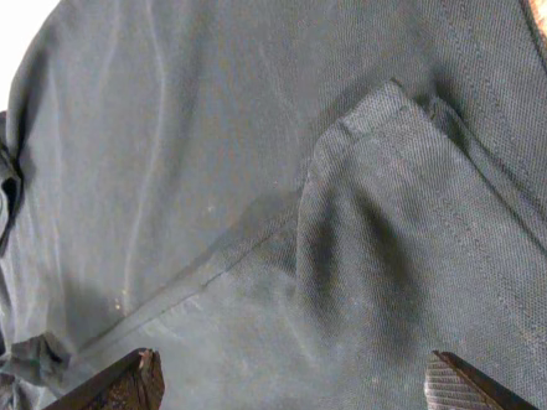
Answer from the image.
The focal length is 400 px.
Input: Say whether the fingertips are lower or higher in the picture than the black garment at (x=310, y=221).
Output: lower
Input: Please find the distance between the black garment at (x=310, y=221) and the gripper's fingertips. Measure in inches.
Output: 3.7
